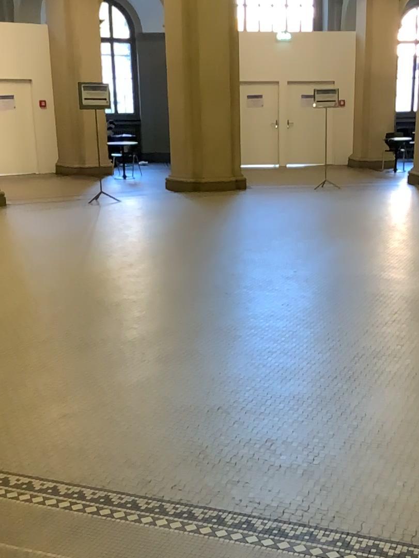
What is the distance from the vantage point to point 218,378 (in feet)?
15.3

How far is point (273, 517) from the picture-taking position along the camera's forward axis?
10.2 ft

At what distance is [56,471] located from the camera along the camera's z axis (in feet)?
11.7

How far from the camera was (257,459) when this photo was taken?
3.62m

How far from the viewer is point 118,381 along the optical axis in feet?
15.3

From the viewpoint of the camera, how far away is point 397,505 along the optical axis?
316 cm

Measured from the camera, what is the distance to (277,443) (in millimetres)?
3772

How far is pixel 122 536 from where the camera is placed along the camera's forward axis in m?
3.02
